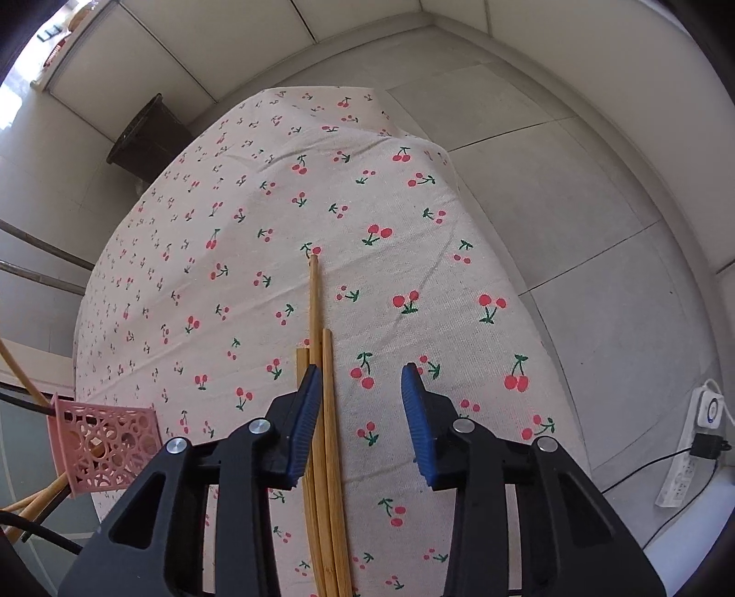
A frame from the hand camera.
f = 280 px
what is the distance from camera to the spot at (211, 102) minus the distance to the spot at (328, 482)
A) 40 inches B) 23 inches
B
How far away does the spot at (335, 341) sit from the point where this was shot?
A) 4 inches B) 9 inches C) 6 inches D) 15 inches
C
Please determine whether the spot at (517, 219) is closer to the camera than the spot at (572, 327).
A) No B) Yes
A
distance from camera to the spot at (480, 211)?
A) 9 inches B) 16 inches
B
Could you tell me how far apart the spot at (517, 219) and the spot at (328, 482) really are?
A) 17 inches B) 33 inches
A
